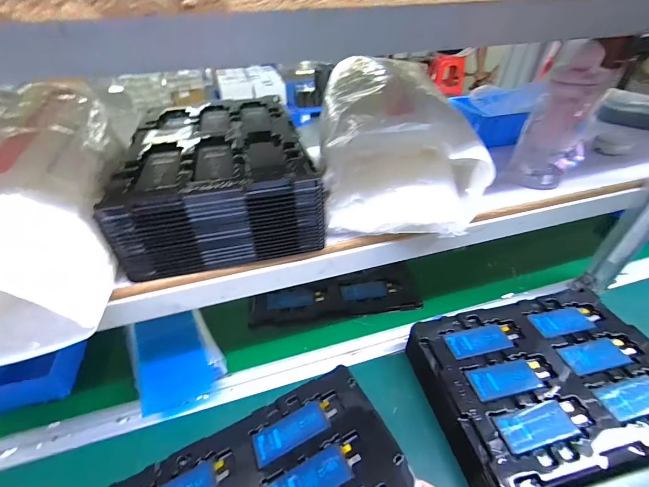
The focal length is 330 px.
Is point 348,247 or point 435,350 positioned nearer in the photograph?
point 348,247

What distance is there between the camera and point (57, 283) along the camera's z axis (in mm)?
296

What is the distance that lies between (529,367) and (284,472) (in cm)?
35.7

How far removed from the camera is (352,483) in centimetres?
35.8

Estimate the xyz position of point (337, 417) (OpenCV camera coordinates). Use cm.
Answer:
(1.7, 22.4, 42.3)

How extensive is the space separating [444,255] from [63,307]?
889 millimetres

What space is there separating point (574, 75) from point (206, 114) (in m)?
0.534

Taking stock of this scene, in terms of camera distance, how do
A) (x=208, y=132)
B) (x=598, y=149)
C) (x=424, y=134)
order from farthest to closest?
(x=598, y=149) → (x=208, y=132) → (x=424, y=134)

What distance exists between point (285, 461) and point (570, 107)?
0.586 metres

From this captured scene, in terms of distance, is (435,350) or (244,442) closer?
(244,442)

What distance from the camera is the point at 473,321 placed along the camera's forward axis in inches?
20.44

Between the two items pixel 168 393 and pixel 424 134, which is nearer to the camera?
pixel 424 134

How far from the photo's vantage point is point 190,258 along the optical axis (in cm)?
37.6

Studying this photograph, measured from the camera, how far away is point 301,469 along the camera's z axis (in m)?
0.382

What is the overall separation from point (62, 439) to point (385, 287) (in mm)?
563

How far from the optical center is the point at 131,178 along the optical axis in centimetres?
36.1

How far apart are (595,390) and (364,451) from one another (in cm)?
31.4

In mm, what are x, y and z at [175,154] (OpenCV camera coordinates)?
(-186, -111, 409)

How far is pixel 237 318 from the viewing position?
604 mm

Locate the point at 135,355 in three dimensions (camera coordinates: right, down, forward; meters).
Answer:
(-0.292, 0.173, 0.504)

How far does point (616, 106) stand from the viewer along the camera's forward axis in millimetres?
698

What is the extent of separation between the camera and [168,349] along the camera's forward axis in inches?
20.30

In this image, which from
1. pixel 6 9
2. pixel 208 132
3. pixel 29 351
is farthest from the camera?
pixel 208 132
